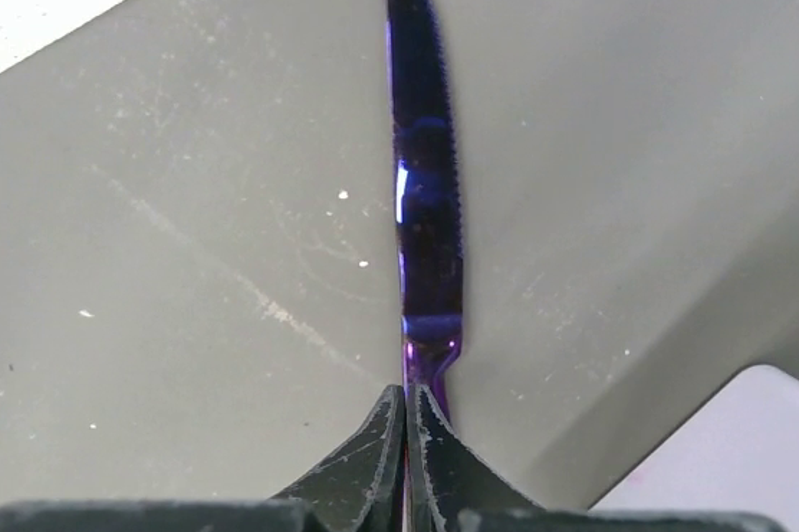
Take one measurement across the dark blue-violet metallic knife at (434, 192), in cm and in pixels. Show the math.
Physical size ≈ 1.8 cm
Endpoints: (396, 194), (457, 191)
Apparent size = sqrt((457 - 396)^2 + (194 - 191)^2) = 61 px
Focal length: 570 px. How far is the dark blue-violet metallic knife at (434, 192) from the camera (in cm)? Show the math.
Depth = focal length * physical size / apparent size = 570 * 1.8 / 61 = 16.8 cm
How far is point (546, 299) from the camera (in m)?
0.17
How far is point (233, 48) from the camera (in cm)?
15.7
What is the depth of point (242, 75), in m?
0.16
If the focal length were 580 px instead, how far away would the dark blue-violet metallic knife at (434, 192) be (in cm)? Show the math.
Depth = focal length * physical size / apparent size = 580 * 1.8 / 61 = 17.1 cm
